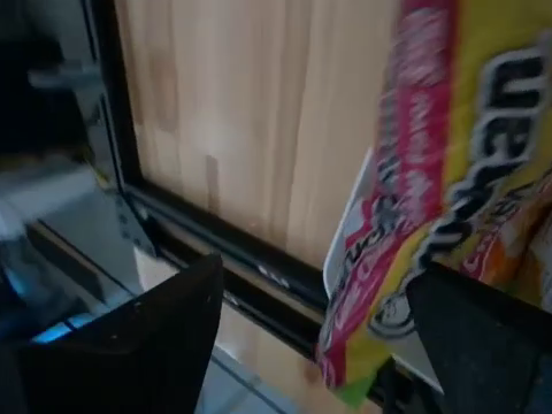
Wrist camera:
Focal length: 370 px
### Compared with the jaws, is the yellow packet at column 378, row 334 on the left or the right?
Right, that's it.

